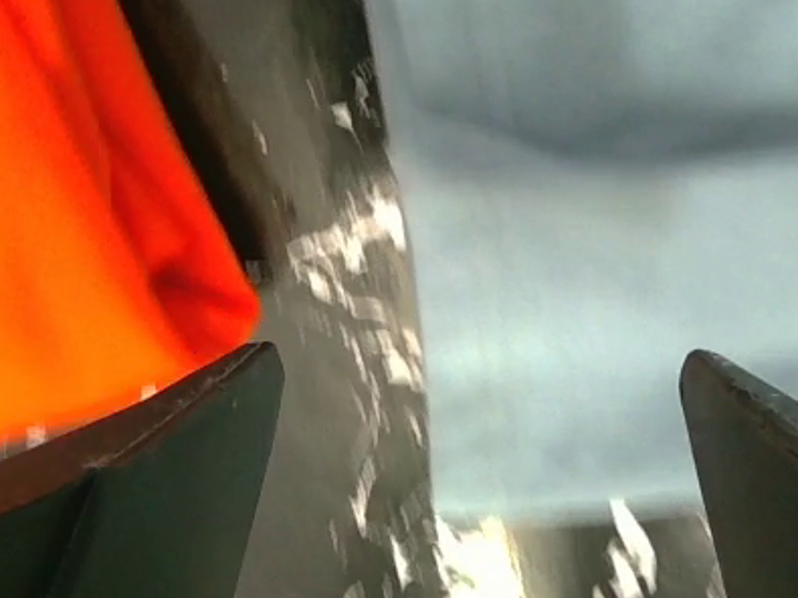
1. Robot self-check: advance 4 cm in gripper direction; still short of the cloth near 39,271?
Nope.
2. Find the left/right offset of the cloth near 39,271 relative to the tips of the gripper.
With respect to the gripper tips, the lateral displacement of the cloth near 39,271 is 9.4 cm to the left.
